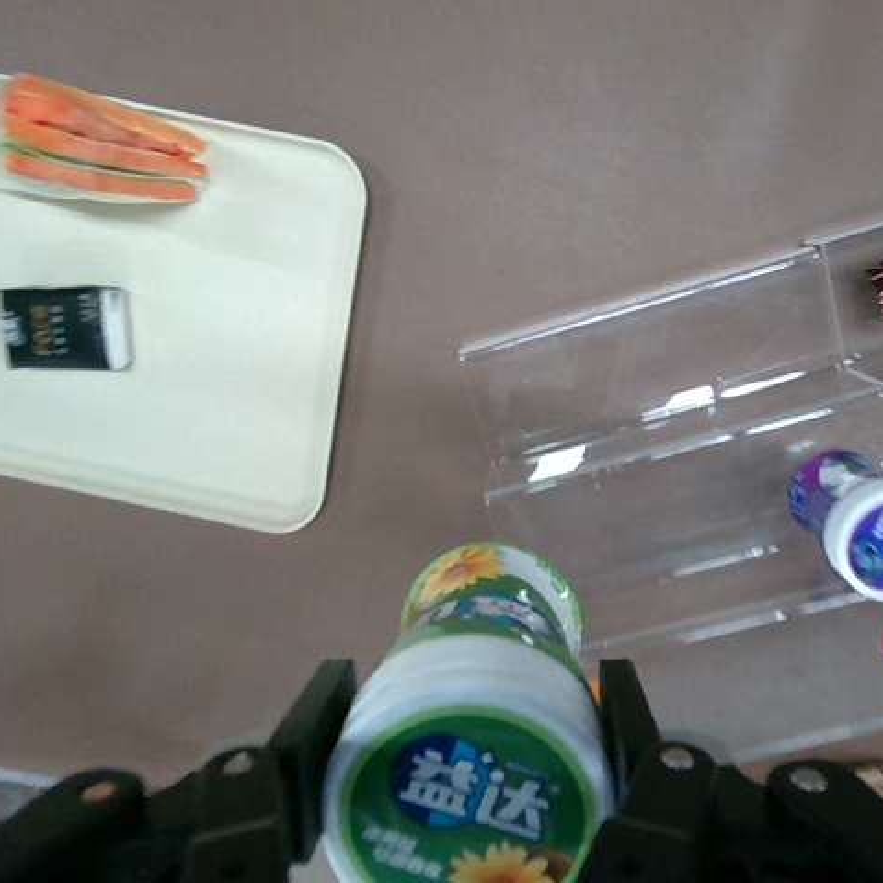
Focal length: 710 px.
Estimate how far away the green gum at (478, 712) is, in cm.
13.0
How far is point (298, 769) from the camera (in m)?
0.11
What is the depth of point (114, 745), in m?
0.56
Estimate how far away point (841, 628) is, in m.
0.50
